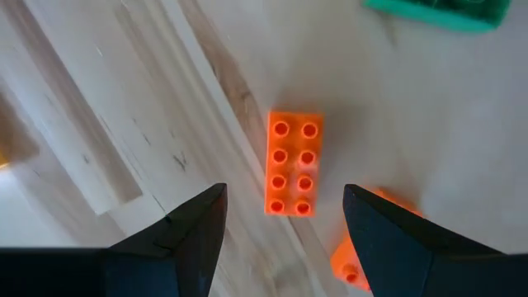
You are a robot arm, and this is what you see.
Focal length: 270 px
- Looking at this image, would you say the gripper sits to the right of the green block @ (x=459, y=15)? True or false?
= false
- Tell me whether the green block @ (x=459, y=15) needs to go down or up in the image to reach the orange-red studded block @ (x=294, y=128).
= down
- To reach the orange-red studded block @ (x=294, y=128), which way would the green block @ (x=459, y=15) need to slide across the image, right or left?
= left
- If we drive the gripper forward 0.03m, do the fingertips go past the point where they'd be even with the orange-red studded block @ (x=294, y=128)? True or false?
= false
